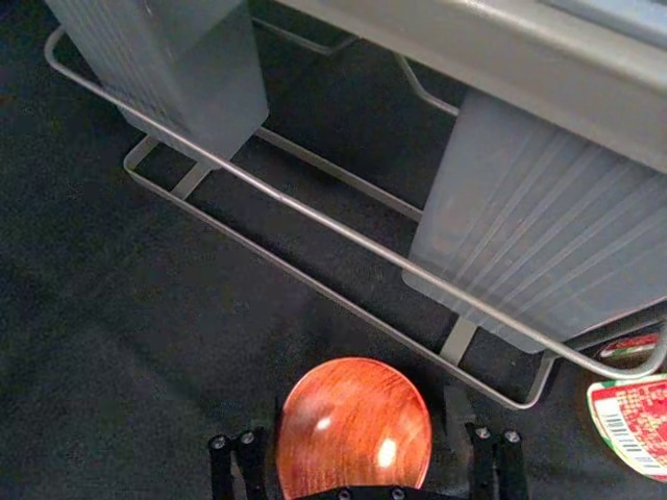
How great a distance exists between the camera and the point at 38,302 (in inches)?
8.10

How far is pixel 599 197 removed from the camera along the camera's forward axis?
0.076m

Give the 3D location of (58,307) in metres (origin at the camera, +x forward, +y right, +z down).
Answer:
(0.204, -0.138, 0.029)

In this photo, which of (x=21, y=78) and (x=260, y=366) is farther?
(x=21, y=78)

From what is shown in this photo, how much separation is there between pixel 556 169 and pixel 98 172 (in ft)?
0.787

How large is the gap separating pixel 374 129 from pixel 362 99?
25mm

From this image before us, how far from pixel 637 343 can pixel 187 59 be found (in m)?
0.195

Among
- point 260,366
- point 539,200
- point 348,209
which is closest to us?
point 539,200

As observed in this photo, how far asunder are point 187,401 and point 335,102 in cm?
19.0

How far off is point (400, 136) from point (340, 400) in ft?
0.511

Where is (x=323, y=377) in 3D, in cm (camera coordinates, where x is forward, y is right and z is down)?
(16.9, -0.4, 5.2)

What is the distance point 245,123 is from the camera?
18.3cm

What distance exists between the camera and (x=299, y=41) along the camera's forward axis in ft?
0.906

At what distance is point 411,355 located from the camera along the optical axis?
19.3cm

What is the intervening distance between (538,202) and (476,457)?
0.087 meters

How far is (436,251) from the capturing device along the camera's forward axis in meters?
0.127

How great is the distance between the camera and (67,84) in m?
0.262

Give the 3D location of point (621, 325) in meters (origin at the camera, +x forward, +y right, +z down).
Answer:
(0.132, 0.094, 0.024)

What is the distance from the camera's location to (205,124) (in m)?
0.160

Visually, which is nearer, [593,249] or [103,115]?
[593,249]

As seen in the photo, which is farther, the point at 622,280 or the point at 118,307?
the point at 118,307

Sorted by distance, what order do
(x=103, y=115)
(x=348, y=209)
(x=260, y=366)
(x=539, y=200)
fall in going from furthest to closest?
(x=103, y=115)
(x=348, y=209)
(x=260, y=366)
(x=539, y=200)

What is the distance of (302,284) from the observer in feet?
0.676
